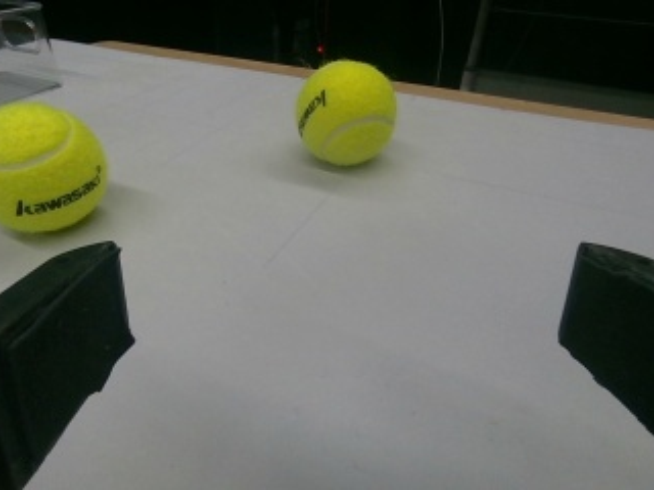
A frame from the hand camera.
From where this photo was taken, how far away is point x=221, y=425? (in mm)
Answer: about 147 millimeters
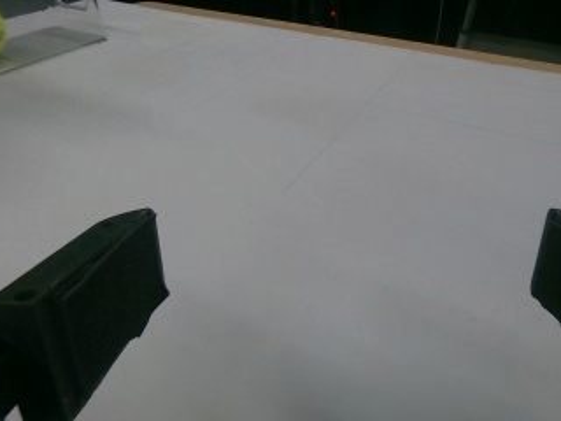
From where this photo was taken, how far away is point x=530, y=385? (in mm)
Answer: about 128 millimeters
